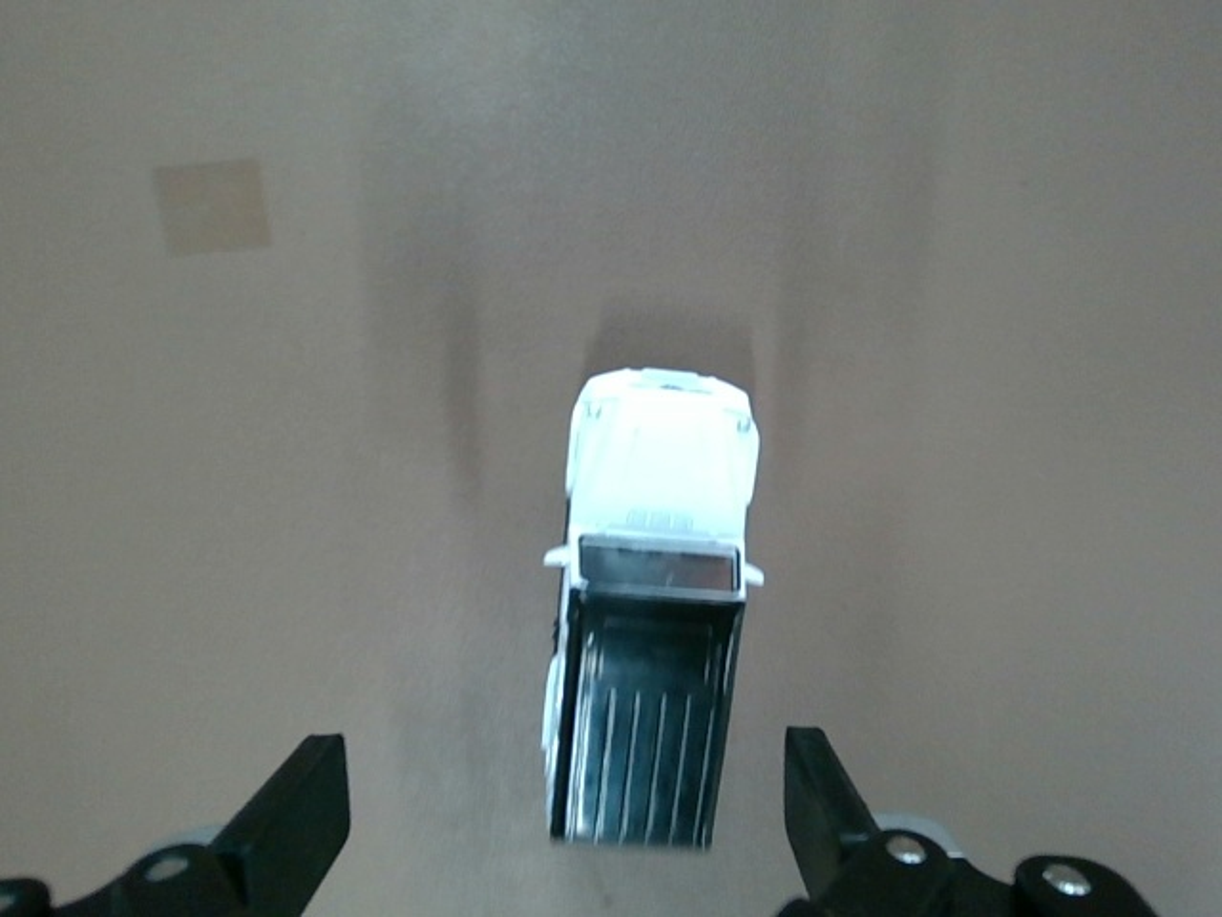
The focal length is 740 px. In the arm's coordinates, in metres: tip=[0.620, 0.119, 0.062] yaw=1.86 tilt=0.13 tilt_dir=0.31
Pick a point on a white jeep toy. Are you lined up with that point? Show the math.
White jeep toy: at (648, 631)
Going straight down, the gripper lands at: (574, 707)
Error right in the picture ≈ 0.018 m
Error up in the picture ≈ 0.020 m
Picture right, in the arm's axes = (cos(yaw), sin(yaw)) = (cos(1.86), sin(1.86)) = (-0.285, 0.958)
Picture up, in the arm's axes = (-sin(yaw), cos(yaw)) = (-0.958, -0.285)
Move = error right · picture right + error up · picture up = 0.018 · (-0.285, 0.958) + 0.020 · (-0.958, -0.285) = (-0.024, 0.012) m
Goal = tip + move = (0.620, 0.119) + (-0.024, 0.012) = (0.596, 0.131) m
Length of the move = √((-0.024)² + 0.012²) = 0.027 m
Lined up (within 0.02 m)? 0.027 ≥ 0.02, so no
